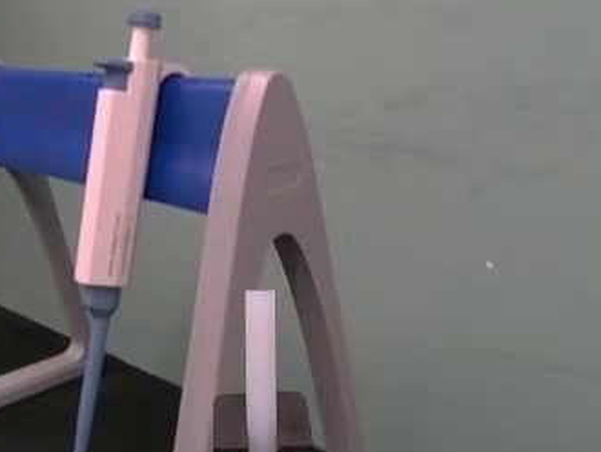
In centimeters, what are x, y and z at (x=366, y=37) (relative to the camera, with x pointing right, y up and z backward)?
(6.7, 19.3, -73.0)

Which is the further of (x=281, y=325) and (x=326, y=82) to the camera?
(x=281, y=325)

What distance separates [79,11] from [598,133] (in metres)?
0.699

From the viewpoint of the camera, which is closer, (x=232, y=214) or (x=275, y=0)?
(x=232, y=214)

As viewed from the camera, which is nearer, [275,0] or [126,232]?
[126,232]

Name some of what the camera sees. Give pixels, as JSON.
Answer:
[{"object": "rod", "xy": [257, 407]}]

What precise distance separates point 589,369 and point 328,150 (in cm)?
32.4

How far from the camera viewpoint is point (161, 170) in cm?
37.8

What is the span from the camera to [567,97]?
0.638 metres

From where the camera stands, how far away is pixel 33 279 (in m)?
1.218

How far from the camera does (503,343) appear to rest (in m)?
0.730

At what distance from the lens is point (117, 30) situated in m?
0.937

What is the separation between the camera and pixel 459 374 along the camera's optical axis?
0.767m

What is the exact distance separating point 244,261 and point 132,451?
0.244 metres

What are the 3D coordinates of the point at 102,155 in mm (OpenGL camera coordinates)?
(-102, 36, -360)

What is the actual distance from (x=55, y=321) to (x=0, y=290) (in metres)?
0.175

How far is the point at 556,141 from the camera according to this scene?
2.141 feet

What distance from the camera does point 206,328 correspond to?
0.342m
